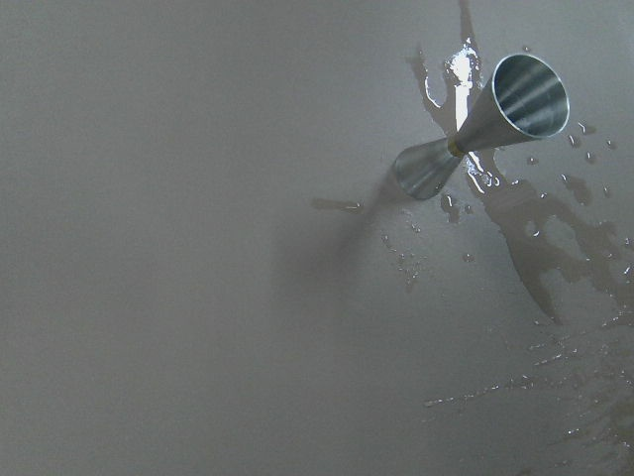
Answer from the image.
[INFO] pixel x=40, y=387 depth (from camera): 245 mm
[INFO] pixel x=312, y=165 depth (from camera): 320 mm
[INFO] pixel x=334, y=260 depth (from camera): 308 mm
